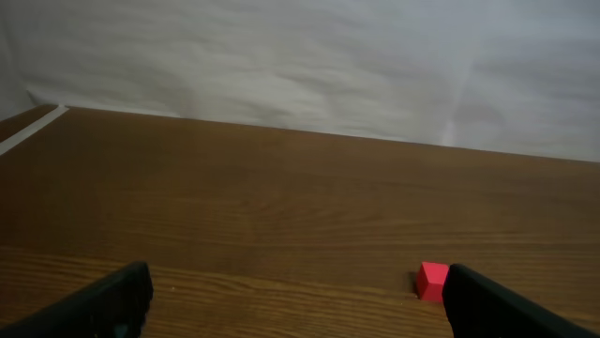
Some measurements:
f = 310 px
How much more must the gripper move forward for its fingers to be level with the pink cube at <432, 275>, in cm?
It's 15.6 cm.

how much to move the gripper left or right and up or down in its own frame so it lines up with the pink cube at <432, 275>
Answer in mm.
Shift 126 mm right and 151 mm down.

